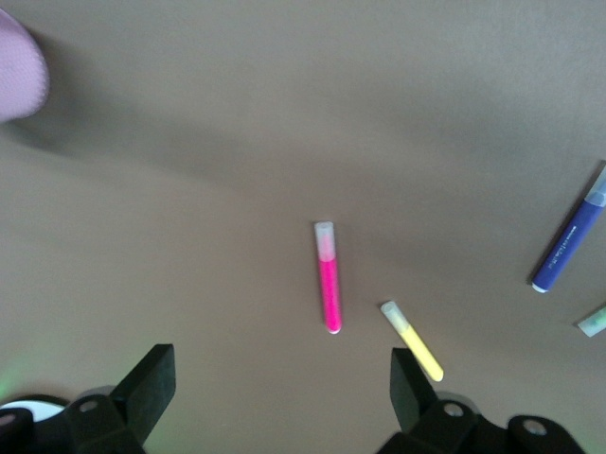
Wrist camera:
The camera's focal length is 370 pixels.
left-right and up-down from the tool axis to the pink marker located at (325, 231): 1 inch right; 2 inches up
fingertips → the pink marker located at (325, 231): 7 inches
